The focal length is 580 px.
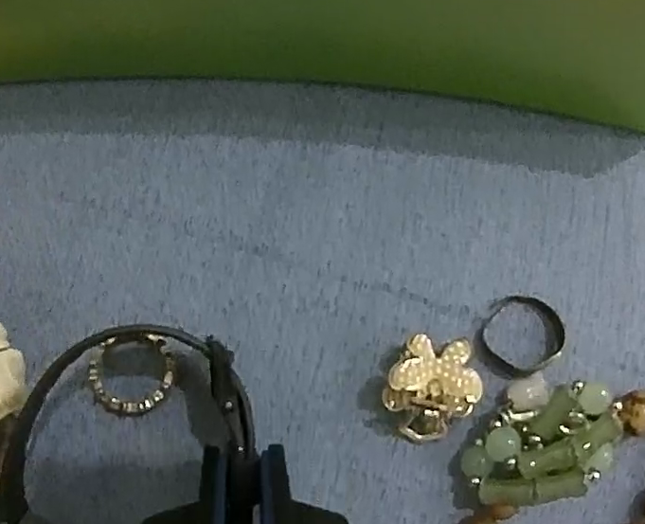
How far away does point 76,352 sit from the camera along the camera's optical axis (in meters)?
0.13

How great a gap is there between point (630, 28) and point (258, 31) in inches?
3.51

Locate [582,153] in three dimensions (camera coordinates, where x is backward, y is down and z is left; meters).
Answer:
(-0.154, -0.032, -0.075)

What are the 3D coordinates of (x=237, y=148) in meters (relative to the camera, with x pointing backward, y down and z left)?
(-0.154, -0.031, 0.022)

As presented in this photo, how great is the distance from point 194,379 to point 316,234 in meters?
0.05

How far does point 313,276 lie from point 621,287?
8.4 cm

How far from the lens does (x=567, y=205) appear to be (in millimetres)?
150

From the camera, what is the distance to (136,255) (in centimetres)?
14.5

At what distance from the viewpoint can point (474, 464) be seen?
0.412ft

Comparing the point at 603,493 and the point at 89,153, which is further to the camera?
the point at 89,153

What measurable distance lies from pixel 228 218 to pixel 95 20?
0.208 ft

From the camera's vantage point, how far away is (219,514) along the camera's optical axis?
3.50 inches

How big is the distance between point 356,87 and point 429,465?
102 millimetres

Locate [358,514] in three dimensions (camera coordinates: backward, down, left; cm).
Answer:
(-12.8, 5.9, -1.0)

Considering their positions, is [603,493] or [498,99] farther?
[498,99]

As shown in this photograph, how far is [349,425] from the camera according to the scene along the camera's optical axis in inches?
5.26

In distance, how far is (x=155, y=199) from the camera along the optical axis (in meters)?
0.15

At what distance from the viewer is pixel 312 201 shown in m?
0.15

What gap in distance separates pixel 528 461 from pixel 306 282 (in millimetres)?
68

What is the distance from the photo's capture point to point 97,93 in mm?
160
